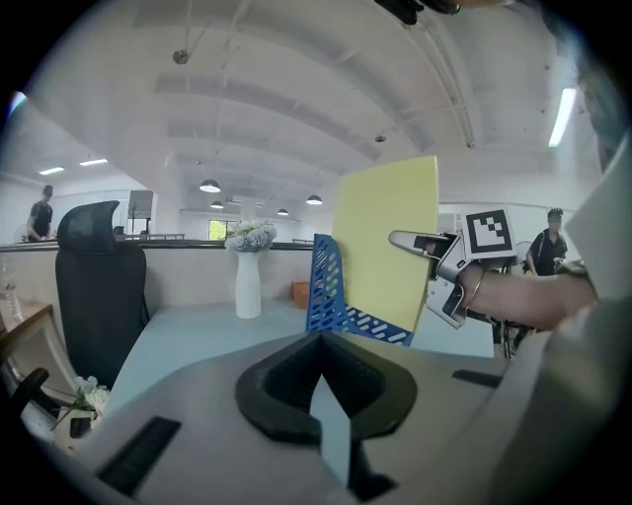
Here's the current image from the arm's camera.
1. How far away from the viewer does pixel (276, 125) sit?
267.9 cm
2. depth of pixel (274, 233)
49.3 cm
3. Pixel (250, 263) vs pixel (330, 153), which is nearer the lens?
Pixel (250, 263)
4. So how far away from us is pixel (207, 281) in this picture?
51.1 cm
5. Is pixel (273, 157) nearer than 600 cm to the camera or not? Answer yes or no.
Yes
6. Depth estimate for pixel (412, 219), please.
23.5 cm
